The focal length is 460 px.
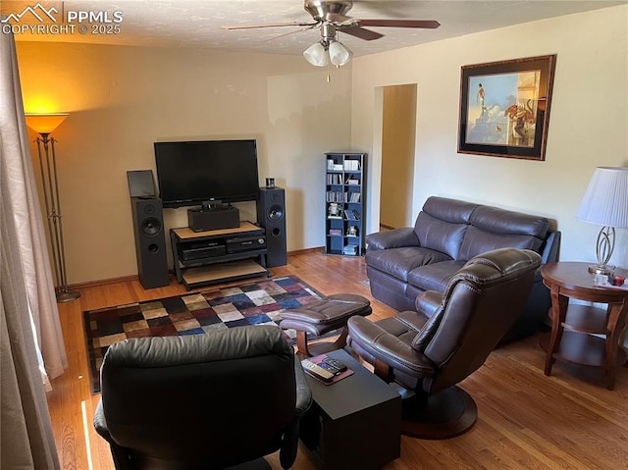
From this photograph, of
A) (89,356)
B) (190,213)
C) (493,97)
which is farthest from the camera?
(190,213)

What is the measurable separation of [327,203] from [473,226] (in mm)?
2187

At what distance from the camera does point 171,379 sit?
1.52 metres

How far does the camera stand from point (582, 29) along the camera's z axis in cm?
332

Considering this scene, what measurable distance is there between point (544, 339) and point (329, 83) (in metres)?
3.90

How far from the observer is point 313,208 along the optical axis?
19.8ft

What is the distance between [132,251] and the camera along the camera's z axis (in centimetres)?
502

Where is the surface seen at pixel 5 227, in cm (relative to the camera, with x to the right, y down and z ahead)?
(-129, -3, 191)

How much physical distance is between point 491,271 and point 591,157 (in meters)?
1.93

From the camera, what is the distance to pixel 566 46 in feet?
11.3

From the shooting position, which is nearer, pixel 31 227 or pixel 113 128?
pixel 31 227

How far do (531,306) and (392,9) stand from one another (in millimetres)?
2411

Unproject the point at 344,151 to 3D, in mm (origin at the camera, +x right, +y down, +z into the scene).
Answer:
(410, -1106, 6074)

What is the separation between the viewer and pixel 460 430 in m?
2.55

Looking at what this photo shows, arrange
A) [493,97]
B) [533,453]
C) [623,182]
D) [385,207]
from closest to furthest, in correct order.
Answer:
[533,453]
[623,182]
[493,97]
[385,207]

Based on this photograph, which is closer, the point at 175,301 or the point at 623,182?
the point at 623,182

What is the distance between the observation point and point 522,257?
7.36ft

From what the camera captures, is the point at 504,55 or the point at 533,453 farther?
the point at 504,55

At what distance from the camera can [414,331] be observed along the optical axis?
2.84m

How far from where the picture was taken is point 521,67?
378 centimetres

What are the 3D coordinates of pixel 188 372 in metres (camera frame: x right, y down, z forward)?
(-0.42, 0.46, 1.53)

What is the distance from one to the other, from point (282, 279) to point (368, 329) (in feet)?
8.41

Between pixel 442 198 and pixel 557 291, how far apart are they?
1.80m
